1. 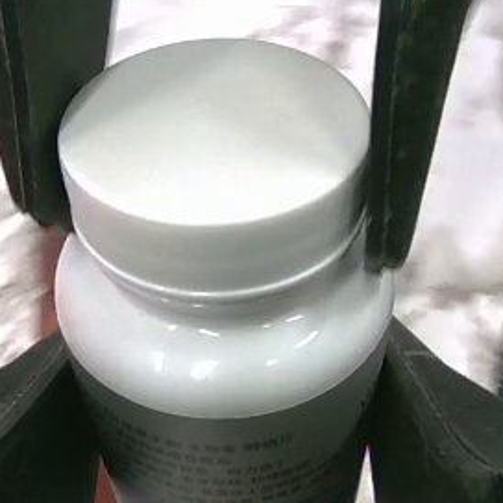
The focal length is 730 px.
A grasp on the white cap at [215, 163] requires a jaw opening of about 35 mm.
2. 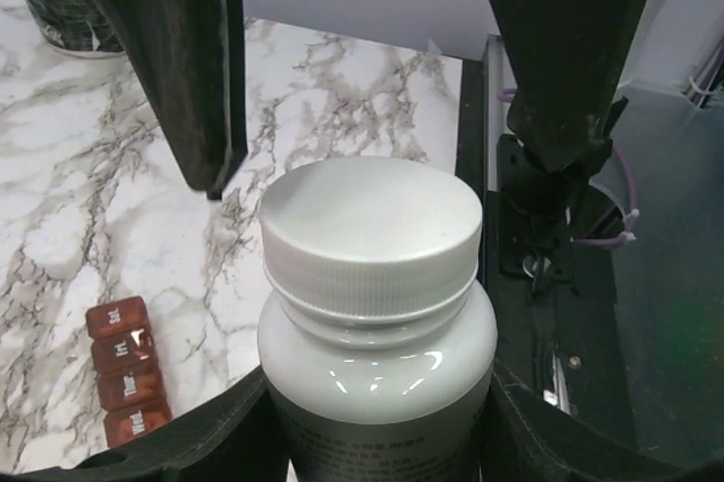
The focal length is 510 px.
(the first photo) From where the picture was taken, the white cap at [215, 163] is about 83 mm away.
